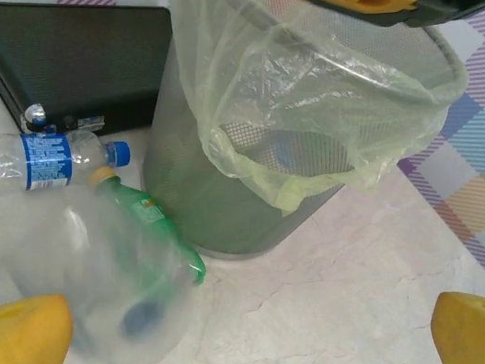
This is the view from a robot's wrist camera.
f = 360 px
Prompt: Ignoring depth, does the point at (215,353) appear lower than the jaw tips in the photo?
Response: yes

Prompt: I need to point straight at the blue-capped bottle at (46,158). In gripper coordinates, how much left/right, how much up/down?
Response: left by 19.9 centimetres and down by 6.6 centimetres

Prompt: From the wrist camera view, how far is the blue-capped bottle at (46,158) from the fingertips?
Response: about 33.4 centimetres

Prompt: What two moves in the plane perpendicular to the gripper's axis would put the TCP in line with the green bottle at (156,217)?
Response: left by 9.0 centimetres and down by 11.9 centimetres

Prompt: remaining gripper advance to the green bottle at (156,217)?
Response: about 23.4 centimetres

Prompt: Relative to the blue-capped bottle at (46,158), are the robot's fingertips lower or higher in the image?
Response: lower

